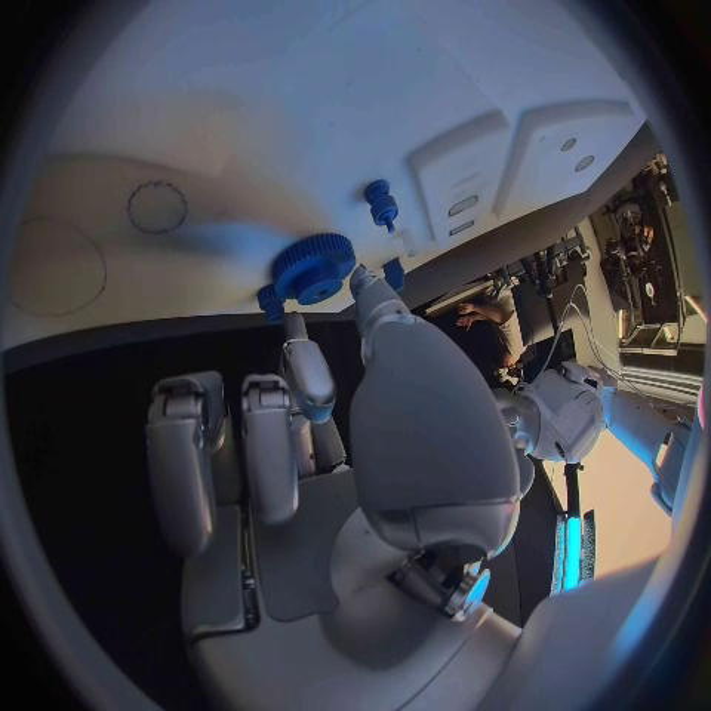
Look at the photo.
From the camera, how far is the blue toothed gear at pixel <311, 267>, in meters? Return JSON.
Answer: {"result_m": 0.120}
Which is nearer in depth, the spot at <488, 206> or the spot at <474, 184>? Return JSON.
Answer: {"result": "spot at <474, 184>"}
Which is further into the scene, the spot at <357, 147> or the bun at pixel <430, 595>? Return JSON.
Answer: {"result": null}
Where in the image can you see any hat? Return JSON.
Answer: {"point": null}
